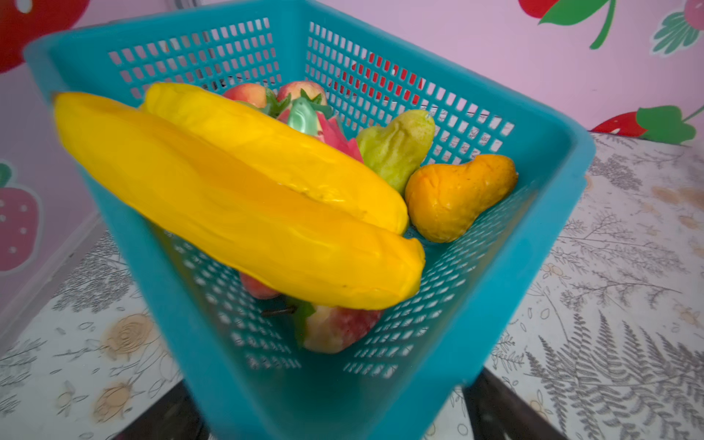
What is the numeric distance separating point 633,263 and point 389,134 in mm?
269

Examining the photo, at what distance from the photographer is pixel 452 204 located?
0.187 metres

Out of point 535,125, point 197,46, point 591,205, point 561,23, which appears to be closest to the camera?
point 535,125

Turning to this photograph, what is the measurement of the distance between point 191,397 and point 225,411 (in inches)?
0.45

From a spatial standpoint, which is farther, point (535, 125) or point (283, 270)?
point (535, 125)

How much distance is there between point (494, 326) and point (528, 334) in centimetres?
14.8

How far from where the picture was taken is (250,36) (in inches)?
11.34

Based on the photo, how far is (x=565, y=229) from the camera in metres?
0.260

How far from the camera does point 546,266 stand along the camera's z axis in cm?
23.3

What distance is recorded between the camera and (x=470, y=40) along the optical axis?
347mm

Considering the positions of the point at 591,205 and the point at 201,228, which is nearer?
the point at 201,228

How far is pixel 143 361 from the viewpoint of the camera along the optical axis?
169 millimetres

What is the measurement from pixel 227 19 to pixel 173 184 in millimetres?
277

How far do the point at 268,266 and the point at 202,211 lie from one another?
0.028 m

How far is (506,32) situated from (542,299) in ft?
1.093

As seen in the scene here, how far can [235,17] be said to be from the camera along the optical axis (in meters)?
0.270

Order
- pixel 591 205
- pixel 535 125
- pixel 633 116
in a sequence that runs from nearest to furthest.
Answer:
pixel 535 125 < pixel 591 205 < pixel 633 116

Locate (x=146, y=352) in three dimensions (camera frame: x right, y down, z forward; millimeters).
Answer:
(-137, 79, 172)

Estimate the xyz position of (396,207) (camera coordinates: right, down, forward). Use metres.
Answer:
(0.030, -0.012, 0.136)

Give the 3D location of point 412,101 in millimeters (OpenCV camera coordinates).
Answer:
(70, -120, 244)

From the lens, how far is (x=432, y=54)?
0.222 m

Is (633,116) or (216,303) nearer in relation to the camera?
(216,303)

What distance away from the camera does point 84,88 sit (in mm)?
205
